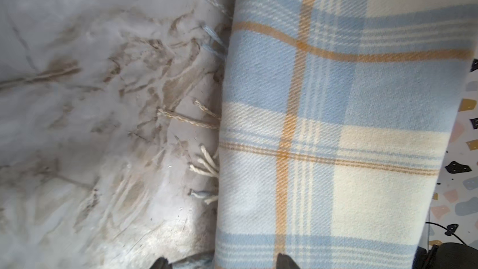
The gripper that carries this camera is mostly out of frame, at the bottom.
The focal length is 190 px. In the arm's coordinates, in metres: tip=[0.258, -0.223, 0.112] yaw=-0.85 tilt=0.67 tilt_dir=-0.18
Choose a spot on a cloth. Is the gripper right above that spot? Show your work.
Cloth: pixel (350, 58)
Where the gripper would land: (171, 209)
Offset right in the image ≈ 0.133 m
Offset up in the image ≈ 0.123 m
Image right, in the arm's axes = (cos(yaw), sin(yaw)) = (cos(-0.85), sin(-0.85)) = (0.660, -0.751)
Image up, in the arm's axes = (-sin(yaw), cos(yaw)) = (0.751, 0.660)
Move = offset right · image right + offset up · image up = 0.133 · (0.660, -0.751) + 0.123 · (0.751, 0.660) = (0.180, -0.019) m
Target = tip + move = (0.258, -0.223) + (0.180, -0.019) = (0.438, -0.242) m
Distance to move = √(0.180² + (-0.019)²) = 0.181 m
Lined up (within 0.02 m)? 0.181 ≥ 0.02, so no
